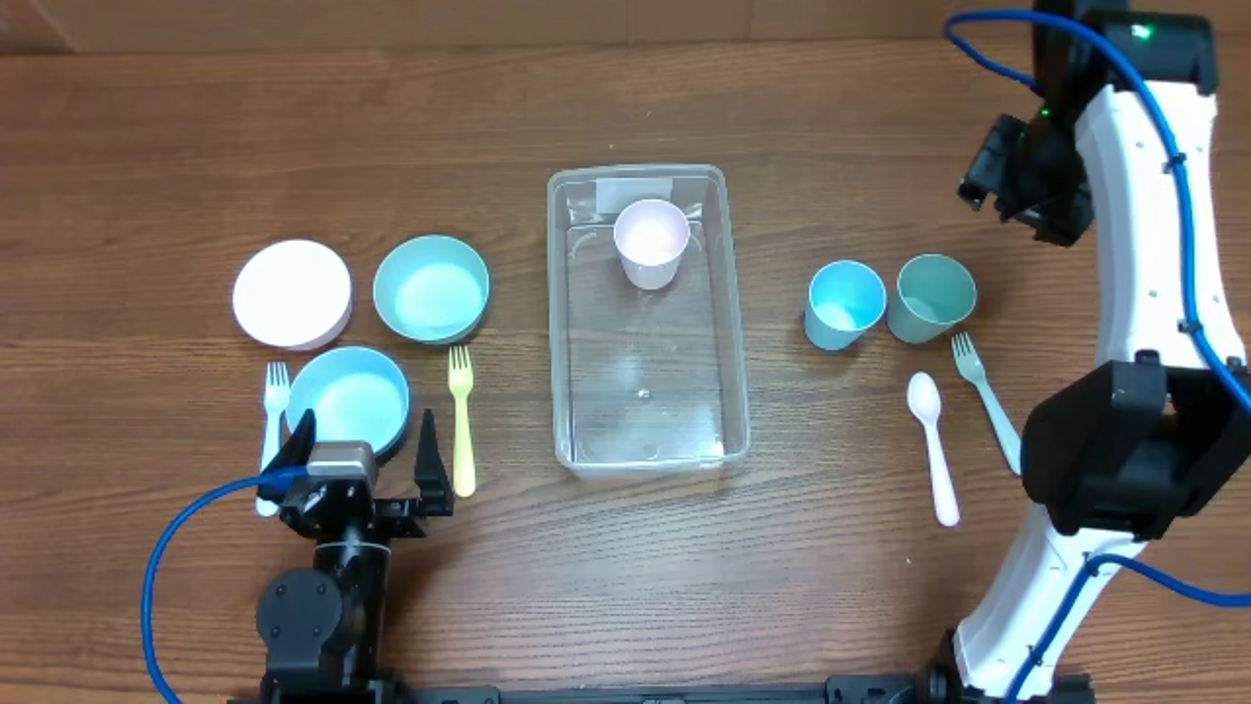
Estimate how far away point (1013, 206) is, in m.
0.720
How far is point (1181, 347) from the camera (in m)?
0.480
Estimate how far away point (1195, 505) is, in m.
0.523
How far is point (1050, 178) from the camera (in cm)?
67.0
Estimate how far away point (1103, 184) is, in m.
0.547
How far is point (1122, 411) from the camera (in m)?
0.473
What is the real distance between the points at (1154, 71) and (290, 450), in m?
0.660
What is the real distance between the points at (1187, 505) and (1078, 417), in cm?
9.6
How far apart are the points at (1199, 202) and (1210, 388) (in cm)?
10.6
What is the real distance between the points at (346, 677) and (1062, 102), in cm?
61.8
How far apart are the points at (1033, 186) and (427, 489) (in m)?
0.530
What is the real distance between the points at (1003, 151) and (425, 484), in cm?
53.6
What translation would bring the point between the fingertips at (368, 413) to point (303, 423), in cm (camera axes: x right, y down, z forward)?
-4.8, 0.7, -1.8
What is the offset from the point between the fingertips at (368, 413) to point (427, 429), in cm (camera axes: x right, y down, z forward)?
5.5, 1.1, -2.3
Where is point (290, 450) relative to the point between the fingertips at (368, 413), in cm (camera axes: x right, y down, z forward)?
-5.1, 2.7, -4.1
